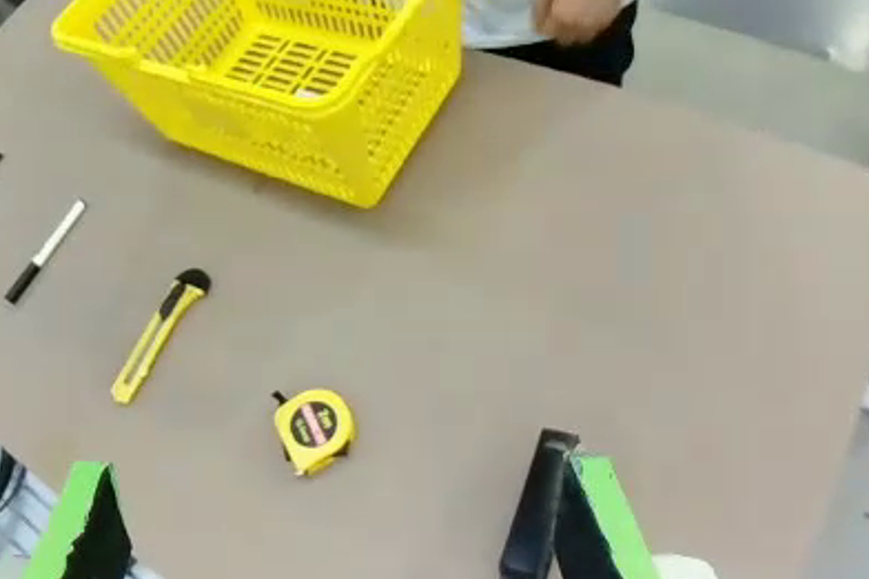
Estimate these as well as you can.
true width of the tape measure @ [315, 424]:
59 millimeters
